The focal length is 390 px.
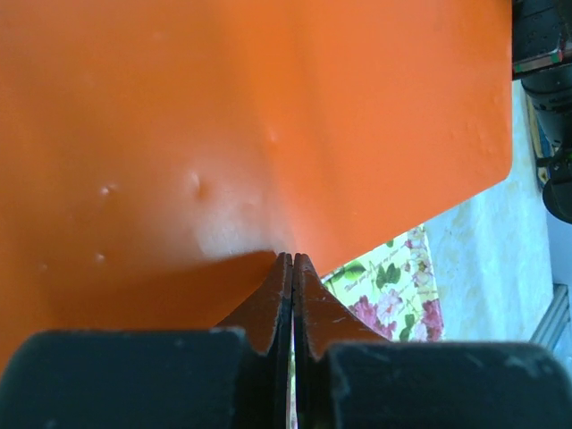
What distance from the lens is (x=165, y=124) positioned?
129 mm

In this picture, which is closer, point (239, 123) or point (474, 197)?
point (239, 123)

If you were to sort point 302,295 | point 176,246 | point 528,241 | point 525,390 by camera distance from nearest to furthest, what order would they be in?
1. point 525,390
2. point 302,295
3. point 176,246
4. point 528,241

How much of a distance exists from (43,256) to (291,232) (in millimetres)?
87

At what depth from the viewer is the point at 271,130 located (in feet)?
0.506

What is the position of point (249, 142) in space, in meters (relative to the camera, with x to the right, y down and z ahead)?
(-0.014, -0.028, 0.148)

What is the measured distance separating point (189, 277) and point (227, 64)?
0.078 m

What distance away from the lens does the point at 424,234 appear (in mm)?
338

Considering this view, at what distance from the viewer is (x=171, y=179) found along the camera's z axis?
13.1cm

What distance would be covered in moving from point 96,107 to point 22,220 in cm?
3.8

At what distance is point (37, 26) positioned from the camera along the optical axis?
107mm

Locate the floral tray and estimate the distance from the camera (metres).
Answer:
(391, 286), 0.326 metres

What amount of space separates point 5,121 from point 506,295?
57.9cm

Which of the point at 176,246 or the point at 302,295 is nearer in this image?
the point at 302,295

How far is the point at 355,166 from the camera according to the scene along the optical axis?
0.601 feet

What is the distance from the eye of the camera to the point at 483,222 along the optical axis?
46.6 cm

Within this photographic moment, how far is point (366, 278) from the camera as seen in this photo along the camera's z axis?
30.3 cm

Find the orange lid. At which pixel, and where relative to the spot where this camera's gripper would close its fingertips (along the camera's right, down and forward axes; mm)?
[177, 133], offset (-40, -47, -17)

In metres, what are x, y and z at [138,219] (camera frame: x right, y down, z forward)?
(-0.047, 0.002, 0.125)
